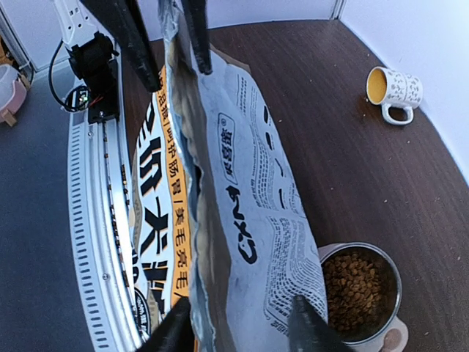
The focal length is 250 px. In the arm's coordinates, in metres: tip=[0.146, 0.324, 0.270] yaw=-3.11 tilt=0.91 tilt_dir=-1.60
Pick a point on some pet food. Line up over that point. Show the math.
Pet food: at (360, 290)
Spot straight below the gripper: (239, 306)
Offset right in the picture ≈ 0.168 m
Offset up in the picture ≈ 0.000 m
Picture right, in the arm's axes = (cos(yaw), sin(yaw)) = (cos(-3.11), sin(-3.11)) = (-1.000, -0.032)
Picture up, in the arm's axes = (-sin(yaw), cos(yaw)) = (0.032, -1.000)
Move = offset right × picture right + offset up × picture up = 0.168 × (-1.000, -0.032) + 0.000 × (0.032, -1.000) = (-0.168, -0.005) m
New position = tip + move = (0.146, 0.324) + (-0.168, -0.005) = (-0.022, 0.319) m
Distance to move = √((-0.168)² + (-0.005)²) = 0.168 m
Lined up already (within 0.02 m)? 0.168 ≥ 0.02, so no
